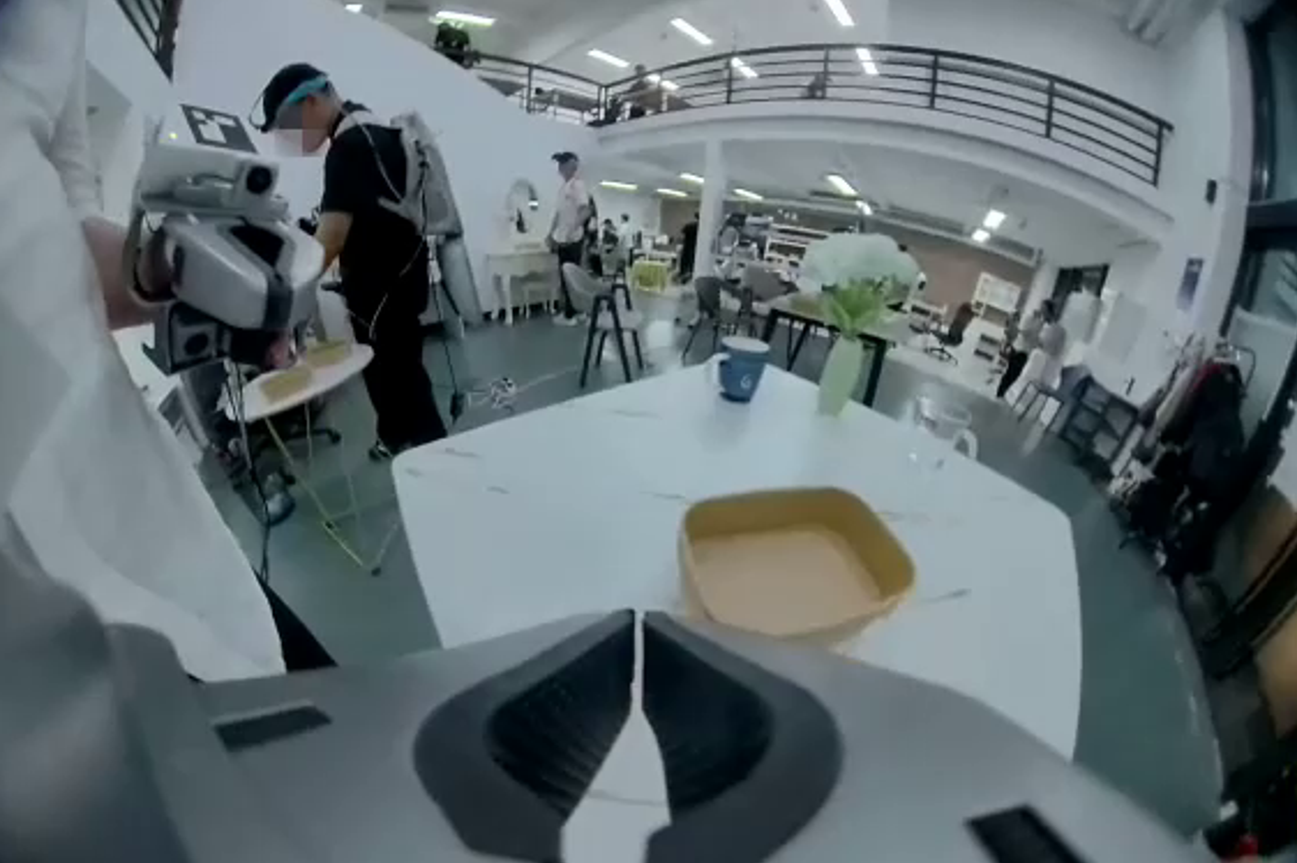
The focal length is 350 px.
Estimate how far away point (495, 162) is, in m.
2.97
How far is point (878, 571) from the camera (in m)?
0.25
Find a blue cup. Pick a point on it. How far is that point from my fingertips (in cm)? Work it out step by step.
Where the fingertips would meet: pixel (621, 601), depth ≈ 10.7 cm
Blue cup: pixel (739, 370), depth ≈ 51.2 cm
Forward = object depth − fingertip depth = 51.2 − 10.7 = 40.5 cm
Right of the fingertips ≈ 15.3 cm
Down from the fingertips ≈ -15.5 cm
Straight-line distance = √(forward² + right² + down²) = √(40.5² + 15.3² + (-15.5)²) = 46.0 cm
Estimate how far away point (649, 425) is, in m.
0.48
